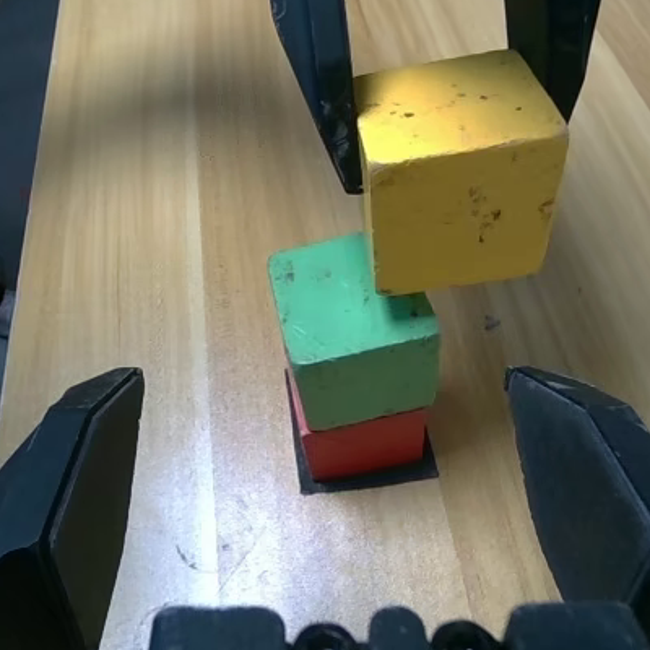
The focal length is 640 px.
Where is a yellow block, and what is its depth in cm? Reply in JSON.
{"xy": [463, 137], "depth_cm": 13.1}
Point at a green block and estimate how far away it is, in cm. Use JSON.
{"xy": [361, 348], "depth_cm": 16.8}
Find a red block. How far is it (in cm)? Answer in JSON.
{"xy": [384, 442], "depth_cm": 20.7}
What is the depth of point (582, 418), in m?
0.10
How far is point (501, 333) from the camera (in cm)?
24.5
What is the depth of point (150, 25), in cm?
41.0
